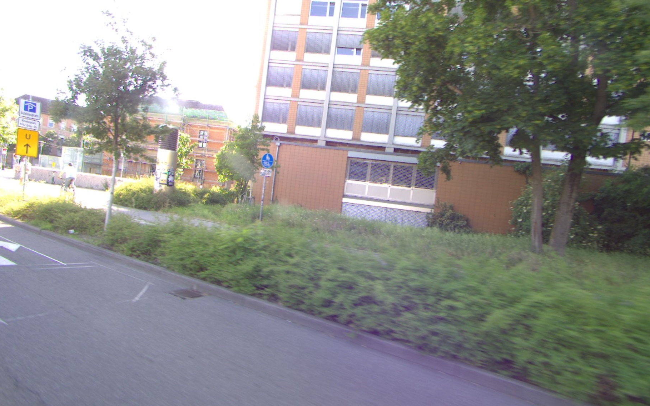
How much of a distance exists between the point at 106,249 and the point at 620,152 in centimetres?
1267

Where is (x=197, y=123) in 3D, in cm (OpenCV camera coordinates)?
(-1829, -1091, 5059)

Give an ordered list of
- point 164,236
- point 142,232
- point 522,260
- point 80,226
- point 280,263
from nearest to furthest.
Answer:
point 280,263 → point 164,236 → point 142,232 → point 80,226 → point 522,260

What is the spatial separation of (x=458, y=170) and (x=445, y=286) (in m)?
18.9

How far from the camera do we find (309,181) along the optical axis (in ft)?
77.5

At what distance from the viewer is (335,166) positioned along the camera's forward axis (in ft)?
76.5

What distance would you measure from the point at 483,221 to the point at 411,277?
62.4ft

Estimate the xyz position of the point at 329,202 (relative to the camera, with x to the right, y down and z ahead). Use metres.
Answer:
(0.29, -0.02, 23.32)

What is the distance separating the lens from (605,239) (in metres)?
17.8

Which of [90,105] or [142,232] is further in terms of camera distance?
[90,105]

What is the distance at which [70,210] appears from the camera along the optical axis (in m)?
9.92

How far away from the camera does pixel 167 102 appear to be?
9.12 meters

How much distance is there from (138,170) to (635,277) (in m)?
54.8

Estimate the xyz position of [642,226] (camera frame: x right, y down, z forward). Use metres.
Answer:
(16.03, 1.14, 17.87)

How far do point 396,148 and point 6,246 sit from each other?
31.3 m

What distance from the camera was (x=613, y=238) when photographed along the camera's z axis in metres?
18.1

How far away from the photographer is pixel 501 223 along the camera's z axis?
21.2 meters

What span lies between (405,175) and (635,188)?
11942 mm

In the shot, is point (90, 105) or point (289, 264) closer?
point (289, 264)

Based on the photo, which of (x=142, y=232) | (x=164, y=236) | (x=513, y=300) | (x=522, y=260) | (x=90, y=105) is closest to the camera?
(x=513, y=300)

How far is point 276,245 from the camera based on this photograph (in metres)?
5.98

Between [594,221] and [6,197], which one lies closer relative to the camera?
[6,197]

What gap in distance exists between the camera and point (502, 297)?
425 centimetres
